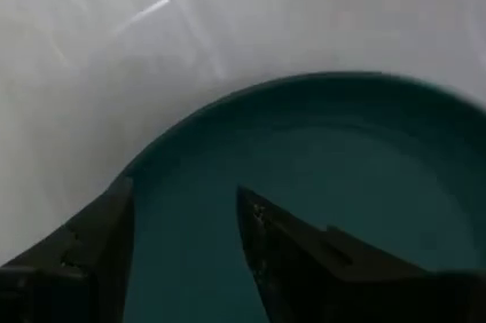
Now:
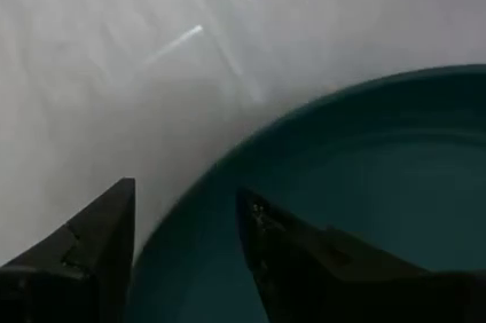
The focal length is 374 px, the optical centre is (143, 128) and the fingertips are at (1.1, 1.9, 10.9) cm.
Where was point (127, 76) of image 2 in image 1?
[91, 48]
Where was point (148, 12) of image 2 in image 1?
out of view
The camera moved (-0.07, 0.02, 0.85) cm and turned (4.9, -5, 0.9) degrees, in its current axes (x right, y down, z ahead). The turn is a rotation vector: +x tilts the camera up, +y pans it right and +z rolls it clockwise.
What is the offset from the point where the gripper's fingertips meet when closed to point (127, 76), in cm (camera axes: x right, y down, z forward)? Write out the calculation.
Match in image 1: (91, 48)
Lens distortion: small
With the camera's turn undone = (91, 48) rotated by (-4.9, 5, -0.9) degrees = (124, 82)
Disparity in y = 82 - 76 = 6 px, too small to triangulate
Estimated depth ≈ 12.8 cm
Right of the camera = (x - centre x) × depth / focal length = (127 - 143) × 12.8 / 374 = -0.5 cm
Down from the camera = (y - centre y) × depth / focal length = (76 - 128) × 12.8 / 374 = -1.8 cm
Offset = (right, down, depth) - fingertips = (-0.5, -1.8, 12.8) - (1.1, 1.9, 10.9) = (-1.6, -3.7, 1.9) cm
Between the fingers? no
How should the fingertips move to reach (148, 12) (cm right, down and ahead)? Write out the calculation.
Match in image 1: out of view, so can't triangulate
Estimated depth ≈ 12.6 cm
Right of the camera = (x - centre x) × depth / focal length = (148 - 143) × 12.6 / 374 = 0.2 cm
Down from the camera = (y - centre y) × depth / focal length = (12 - 128) × 12.6 / 374 = -3.9 cm
Offset = (right, down, depth) - fingertips = (0.2, -3.9, 12.6) - (1.1, 1.9, 10.9) = (-0.9, -5.8, 1.7) cm
Between the fingers? no
